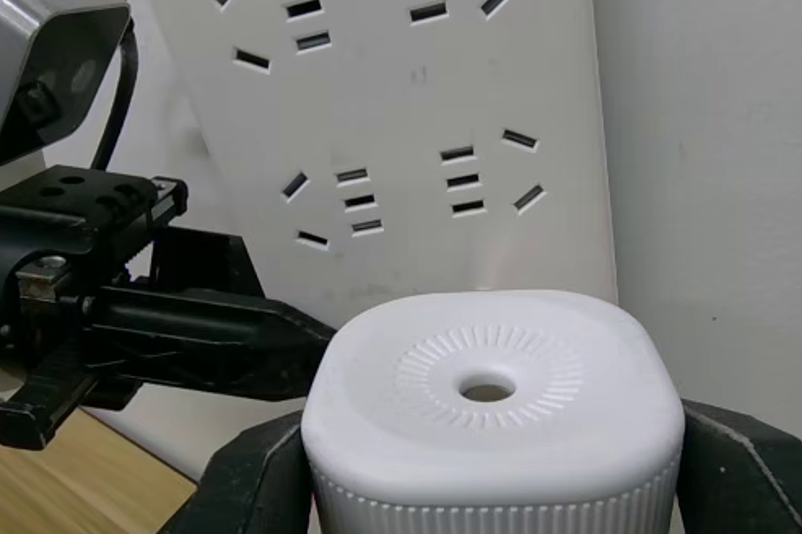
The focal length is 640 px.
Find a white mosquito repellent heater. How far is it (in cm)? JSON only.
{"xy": [495, 469], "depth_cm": 7.8}
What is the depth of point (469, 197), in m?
0.141
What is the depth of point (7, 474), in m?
0.483
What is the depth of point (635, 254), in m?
0.170
